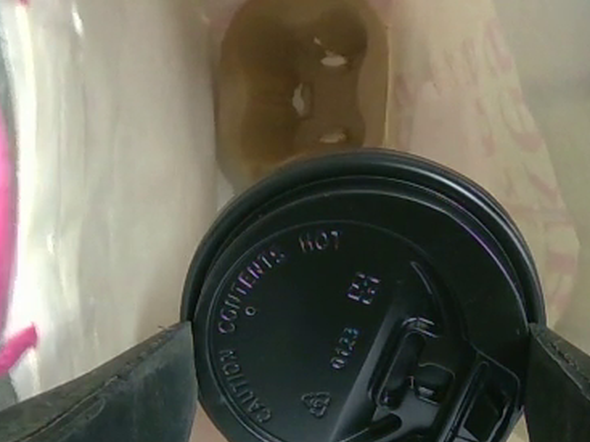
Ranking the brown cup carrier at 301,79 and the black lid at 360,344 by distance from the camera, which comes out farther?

The brown cup carrier sits farther back.

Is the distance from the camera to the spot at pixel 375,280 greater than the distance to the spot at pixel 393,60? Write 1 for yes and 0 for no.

0

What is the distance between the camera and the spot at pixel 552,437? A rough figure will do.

Maybe 113 mm.

